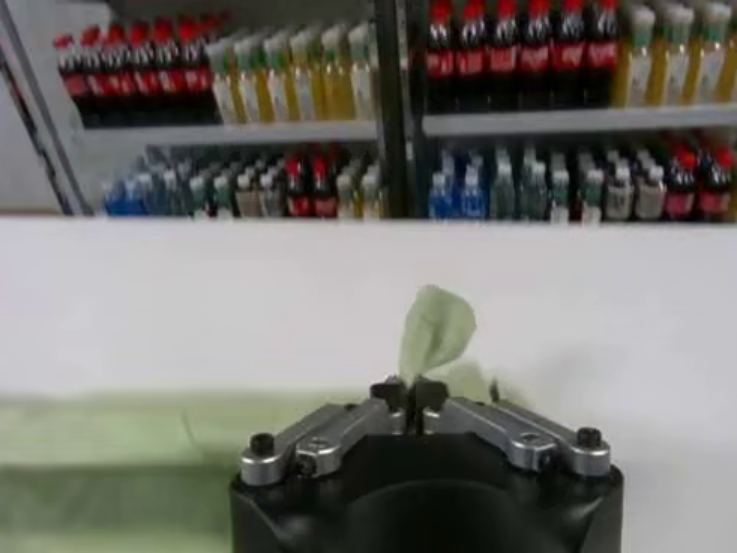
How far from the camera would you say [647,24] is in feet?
3.301

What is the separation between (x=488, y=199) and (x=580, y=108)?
300mm

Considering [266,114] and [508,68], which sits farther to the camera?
[266,114]

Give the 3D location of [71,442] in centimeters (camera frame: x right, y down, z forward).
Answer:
(-19.0, 10.6, 32.6)

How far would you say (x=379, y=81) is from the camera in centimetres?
109.1

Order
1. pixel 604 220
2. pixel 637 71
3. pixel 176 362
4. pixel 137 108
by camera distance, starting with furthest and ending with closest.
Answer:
1. pixel 137 108
2. pixel 604 220
3. pixel 637 71
4. pixel 176 362

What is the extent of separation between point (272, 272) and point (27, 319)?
223mm

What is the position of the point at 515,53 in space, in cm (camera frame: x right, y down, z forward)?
(33.1, -49.9, 109.9)

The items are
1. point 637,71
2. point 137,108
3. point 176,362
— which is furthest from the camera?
point 137,108

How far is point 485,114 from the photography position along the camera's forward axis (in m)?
1.143

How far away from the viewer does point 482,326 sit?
1.255 ft

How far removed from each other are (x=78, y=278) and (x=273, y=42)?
2.944ft

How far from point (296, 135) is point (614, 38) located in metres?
0.764

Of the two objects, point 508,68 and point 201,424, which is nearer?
point 201,424

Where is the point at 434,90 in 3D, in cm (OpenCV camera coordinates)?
(15.8, -43.7, 117.2)

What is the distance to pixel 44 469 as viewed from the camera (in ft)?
1.022

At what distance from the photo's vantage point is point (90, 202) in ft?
7.099

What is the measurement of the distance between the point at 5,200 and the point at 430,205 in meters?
2.214

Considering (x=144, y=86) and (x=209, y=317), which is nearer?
(x=209, y=317)

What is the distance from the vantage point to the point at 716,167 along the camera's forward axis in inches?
42.93

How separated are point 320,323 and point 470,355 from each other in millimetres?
127

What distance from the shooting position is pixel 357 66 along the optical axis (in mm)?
1186

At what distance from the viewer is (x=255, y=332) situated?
1.352 ft
